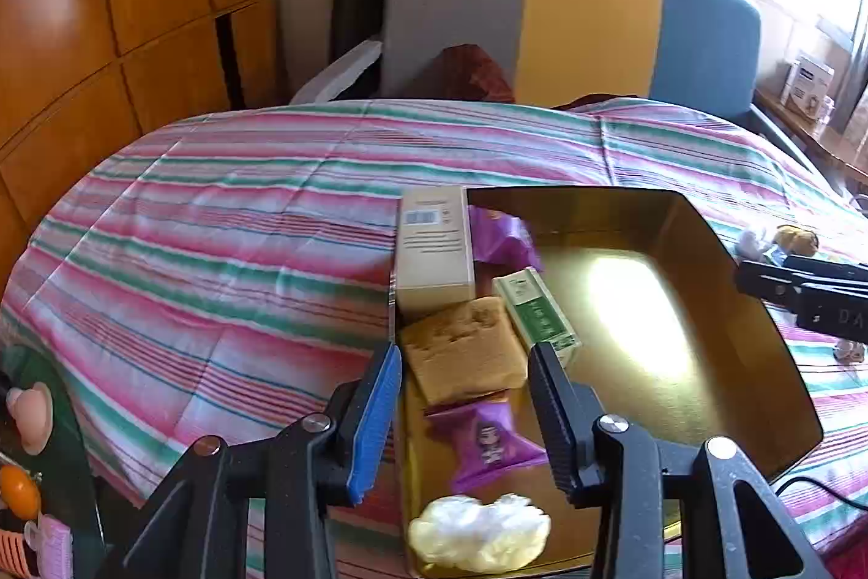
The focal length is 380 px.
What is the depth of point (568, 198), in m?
0.33
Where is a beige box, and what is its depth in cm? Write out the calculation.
Pixel: (436, 246)
Edge pixels: (395, 251), (471, 247)
Size in the image = √((471 - 395)² + (251 - 247)²) = 76 px
True size ≈ 5.1 cm
Depth = focal length × true size / size in the image = 380 × 5.1 / 76 = 25.5 cm
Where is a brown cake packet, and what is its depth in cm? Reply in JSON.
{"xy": [466, 350], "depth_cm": 21.8}
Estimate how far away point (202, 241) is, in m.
0.33
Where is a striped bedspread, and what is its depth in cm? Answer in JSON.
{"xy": [228, 222], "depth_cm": 34.9}
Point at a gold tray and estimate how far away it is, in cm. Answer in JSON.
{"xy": [705, 314], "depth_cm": 28.5}
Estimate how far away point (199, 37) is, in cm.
72.6
